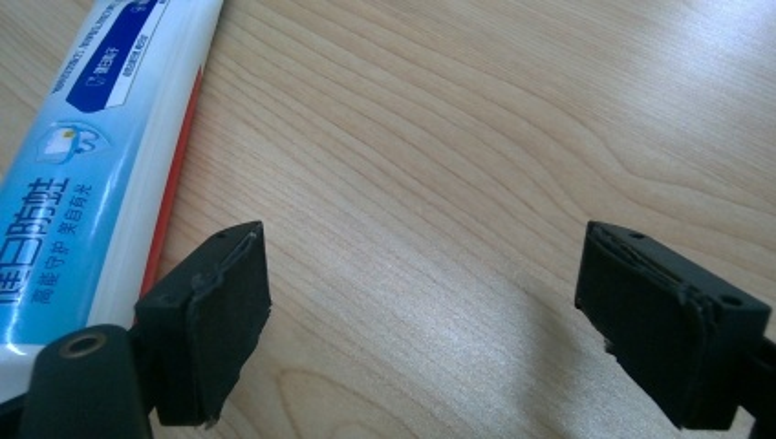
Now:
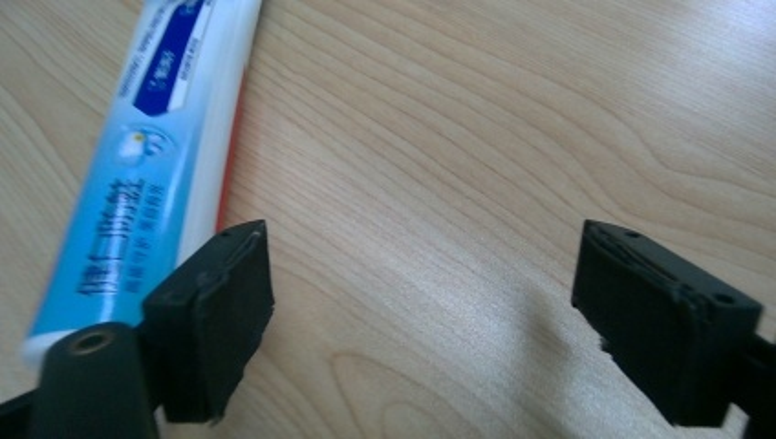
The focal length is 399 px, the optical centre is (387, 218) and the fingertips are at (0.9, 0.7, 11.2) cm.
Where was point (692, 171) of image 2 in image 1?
[656, 176]
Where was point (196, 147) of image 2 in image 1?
[137, 146]
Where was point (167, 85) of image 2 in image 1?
[107, 81]
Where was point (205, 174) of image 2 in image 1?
[145, 176]
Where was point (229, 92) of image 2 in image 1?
[180, 91]
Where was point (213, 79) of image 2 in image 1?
[162, 77]
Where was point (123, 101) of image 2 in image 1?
[56, 96]
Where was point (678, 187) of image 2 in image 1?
[642, 193]
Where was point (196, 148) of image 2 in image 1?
[136, 148]
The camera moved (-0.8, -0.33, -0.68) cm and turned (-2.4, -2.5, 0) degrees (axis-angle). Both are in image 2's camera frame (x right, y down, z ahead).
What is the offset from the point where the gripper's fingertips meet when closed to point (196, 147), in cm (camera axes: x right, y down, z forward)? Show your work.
In image 1: (137, 146)
Lens distortion: small
Corrected for the turn = (137, 146) rotated by (2.4, 2.5, 0) degrees = (159, 131)
Shift in x = 159 - 196 = -37 px
Pixels from centre = 159 - 387 = -228 px
Depth = (focal length * move right - pixels from centre * move ahead) / shift = (399 * (-0.8) - (-228) * (-0.68)) / (-37) = (-319.2 - 155.04) / (-37) = -474.24 / (-37) = 12.8 cm
Right of the camera = (x - centre x) * depth / focal length = (196 - 387) * 12.8 / 399 = -6.1 cm
Down from the camera = (y - centre y) * depth / focal length = (147 - 218) * 12.8 / 399 = -2.3 cm
From the fingertips = (right, down, depth) - fingertips = (-6.1, -2.3, 12.8) - (0.9, 0.7, 11.2) = (-7.0, -3.0, 1.6) cm
If I closed now, would that point be between the fingertips? no
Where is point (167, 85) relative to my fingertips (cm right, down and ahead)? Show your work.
In image 1: (107, 81)
Lens distortion: small
Corrected for the turn = (107, 81) rotated by (2.4, 2.5, 0) degrees = (128, 66)
Shift in x = 128 - 167 = -39 px
Pixels from centre = 128 - 387 = -259 px
Depth = (focal length * move right - pixels from centre * move ahead) / shift = (399 * (-0.8) - (-259) * (-0.68)) / (-39) = (-319.2 - 176.12) / (-39) = -495.32 / (-39) = 12.7 cm
Right of the camera = (x - centre x) * depth / focal length = (167 - 387) * 12.7 / 399 = -7.0 cm
Down from the camera = (y - centre y) * depth / focal length = (85 - 218) * 12.7 / 399 = -4.2 cm
From the fingertips = (right, down, depth) - fingertips = (-7.0, -4.2, 12.7) - (0.9, 0.7, 11.2) = (-7.9, -4.9, 1.5) cm
If I closed now, would that point be between the fingertips? no
